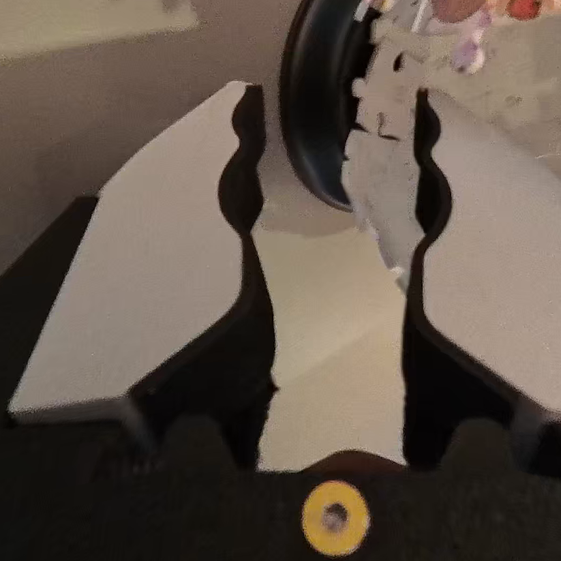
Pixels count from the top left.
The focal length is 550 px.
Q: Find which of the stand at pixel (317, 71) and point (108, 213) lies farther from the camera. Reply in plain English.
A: Depth comparison of the stand at pixel (317, 71) and point (108, 213): the farther is the stand at pixel (317, 71).
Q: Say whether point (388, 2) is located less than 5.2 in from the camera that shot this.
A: yep
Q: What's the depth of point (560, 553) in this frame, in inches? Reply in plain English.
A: Along the camera's viewing axis, point (560, 553) is 2.1 in out.
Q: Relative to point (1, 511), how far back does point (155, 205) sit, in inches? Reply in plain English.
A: Point (155, 205) sits deeper in the scene than point (1, 511), by 1.1 in.
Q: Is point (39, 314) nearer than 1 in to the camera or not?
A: nope
